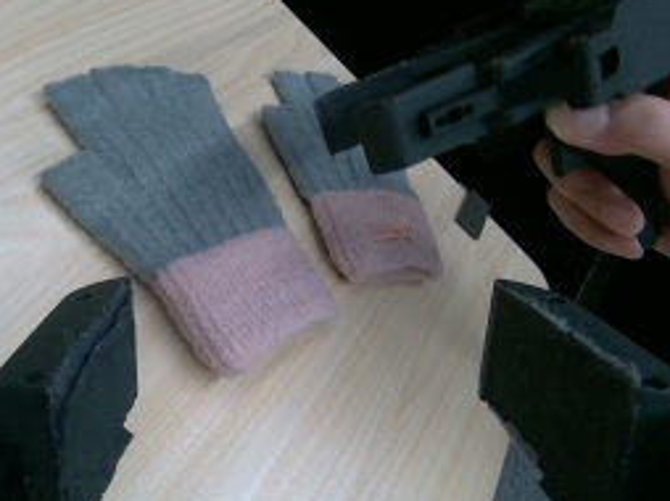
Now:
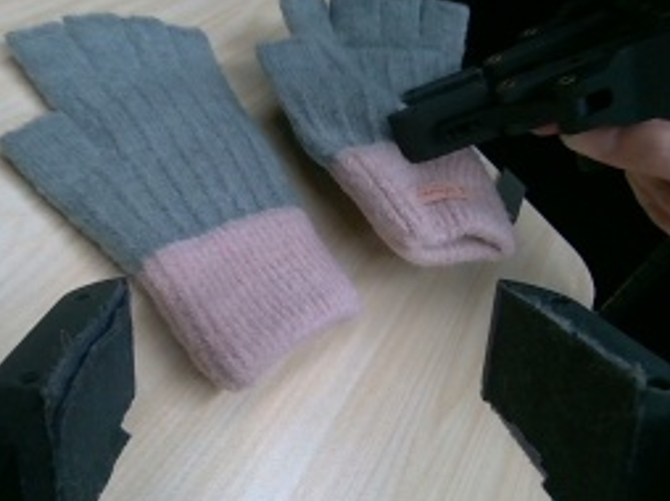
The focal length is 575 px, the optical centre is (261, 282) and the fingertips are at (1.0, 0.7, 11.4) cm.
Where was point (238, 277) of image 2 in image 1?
[233, 286]
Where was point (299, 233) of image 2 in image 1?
[284, 249]
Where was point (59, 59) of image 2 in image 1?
[87, 105]
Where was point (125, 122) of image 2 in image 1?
[141, 158]
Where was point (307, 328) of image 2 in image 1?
[290, 328]
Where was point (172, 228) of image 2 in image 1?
[180, 245]
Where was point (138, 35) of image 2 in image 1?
[151, 82]
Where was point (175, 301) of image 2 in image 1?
[183, 306]
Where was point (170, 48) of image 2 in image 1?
[177, 92]
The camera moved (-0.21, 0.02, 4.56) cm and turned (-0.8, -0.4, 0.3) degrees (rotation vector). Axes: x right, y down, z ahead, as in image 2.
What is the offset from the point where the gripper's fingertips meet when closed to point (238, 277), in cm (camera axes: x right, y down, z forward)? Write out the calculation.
In image 1: (233, 286)
Lens distortion: small
Corrected for the turn = (233, 286) rotated by (0.8, 0.4, -0.3) degrees = (237, 278)
Disparity in x = 237 - 238 = -1 px, too small to triangulate
Depth ≈ 19.8 cm
Right of the camera = (x - centre x) * depth / focal length = (238 - 261) * 19.8 / 575 = -0.8 cm
Down from the camera = (y - centre y) * depth / focal length = (277 - 282) * 19.8 / 575 = -0.2 cm
From the fingertips = (right, down, depth) - fingertips = (-0.8, -0.2, 19.8) - (1.0, 0.7, 11.4) = (-1.8, -0.9, 8.4) cm
Would closing now pinch that exact spot? no
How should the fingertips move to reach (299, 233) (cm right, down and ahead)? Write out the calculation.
In image 1: (284, 249)
Lens distortion: small, but the point shifts too little to triangulate reliably
Depth ≈ 22.6 cm
Right of the camera = (x - centre x) * depth / focal length = (299 - 261) * 22.6 / 575 = 1.5 cm
Down from the camera = (y - centre y) * depth / focal length = (233 - 282) * 22.6 / 575 = -1.9 cm
From the fingertips = (right, down, depth) - fingertips = (1.5, -1.9, 22.6) - (1.0, 0.7, 11.4) = (0.5, -2.6, 11.2) cm
Would closing now pinch that exact spot? no
